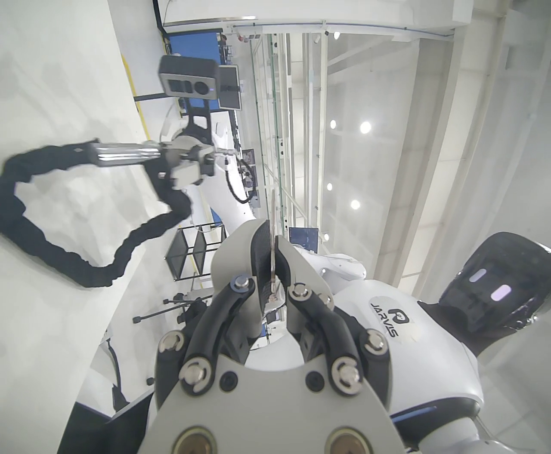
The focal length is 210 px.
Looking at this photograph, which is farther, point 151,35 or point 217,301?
point 151,35

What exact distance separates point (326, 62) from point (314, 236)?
12.097 feet

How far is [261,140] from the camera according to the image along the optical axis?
5.476m

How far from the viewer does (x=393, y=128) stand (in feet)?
13.502

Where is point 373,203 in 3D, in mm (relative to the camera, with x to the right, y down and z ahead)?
(2484, -802, 4970)

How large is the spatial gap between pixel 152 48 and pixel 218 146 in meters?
3.921

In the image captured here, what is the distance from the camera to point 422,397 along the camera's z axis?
281 mm

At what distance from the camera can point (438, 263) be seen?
4.833 metres

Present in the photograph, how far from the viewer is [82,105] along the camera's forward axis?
0.308 meters

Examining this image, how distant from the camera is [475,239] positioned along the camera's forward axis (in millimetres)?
3943

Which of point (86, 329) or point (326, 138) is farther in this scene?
point (326, 138)

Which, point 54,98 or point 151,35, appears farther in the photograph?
point 151,35

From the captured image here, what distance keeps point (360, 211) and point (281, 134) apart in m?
2.935

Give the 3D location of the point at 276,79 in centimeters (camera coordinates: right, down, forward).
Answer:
(10.9, -373.4, 475.6)

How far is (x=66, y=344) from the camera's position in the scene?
21.7 centimetres

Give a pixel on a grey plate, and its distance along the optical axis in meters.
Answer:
(266, 408), 0.052 meters

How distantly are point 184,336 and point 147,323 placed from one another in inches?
80.90

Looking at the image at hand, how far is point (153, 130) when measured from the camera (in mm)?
2512
